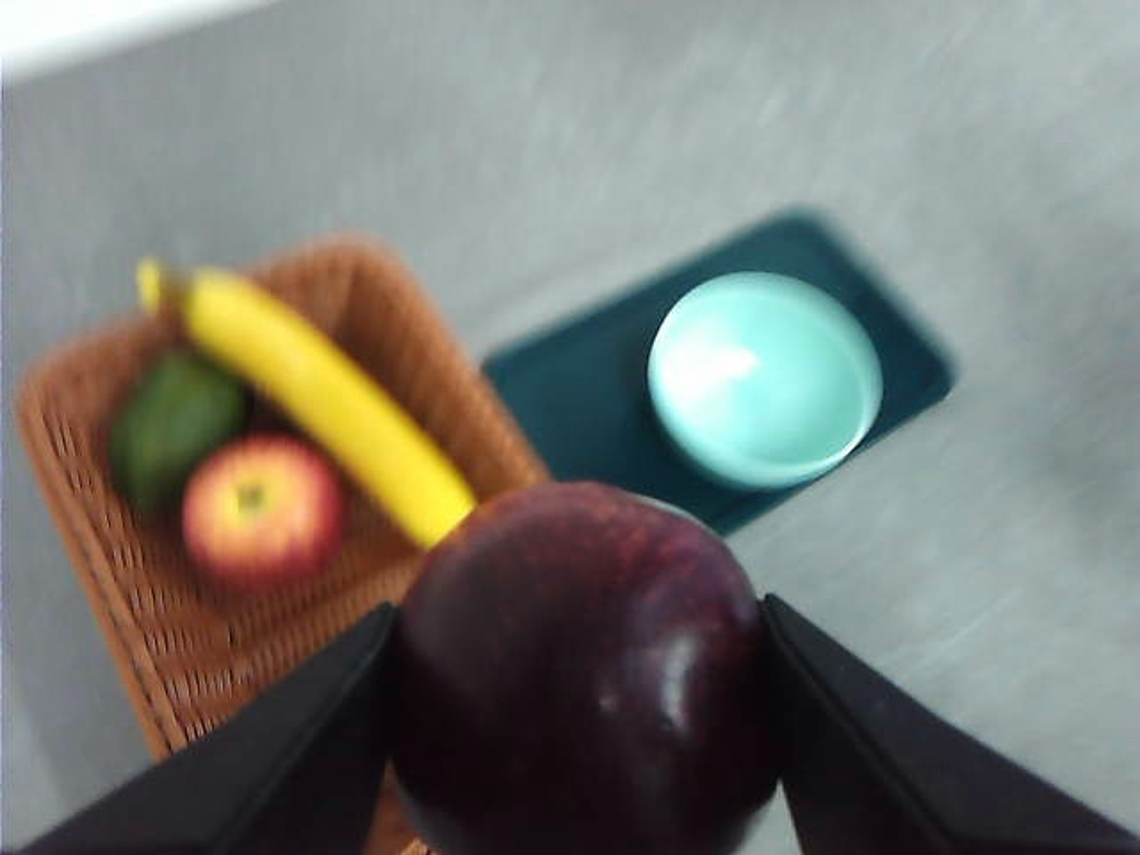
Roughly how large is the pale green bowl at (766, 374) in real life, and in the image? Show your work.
Actual size ≈ 12.3 cm
Opposite edges: (682, 299), (842, 459)
Size in the image = √((842 − 682)² + (459 − 299)²) = 226 px
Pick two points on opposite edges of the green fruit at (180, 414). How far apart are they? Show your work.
Actual size ≈ 7.4 cm
Opposite edges: (116, 487), (222, 369)
Size in the image = √((222 − 116)² + (487 − 369)²) = 159 px
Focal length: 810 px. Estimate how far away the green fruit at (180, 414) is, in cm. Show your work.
Depth = focal length × actual size ÷ size in the image = 810 × 7.4 ÷ 159 = 37.7 cm
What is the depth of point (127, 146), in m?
0.531
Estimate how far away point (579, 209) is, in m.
0.543
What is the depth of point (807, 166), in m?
0.580
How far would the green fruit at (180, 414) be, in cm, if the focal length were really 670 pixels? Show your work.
Depth = focal length × actual size ÷ size in the image = 670 × 7.4 ÷ 159 = 31.2 cm
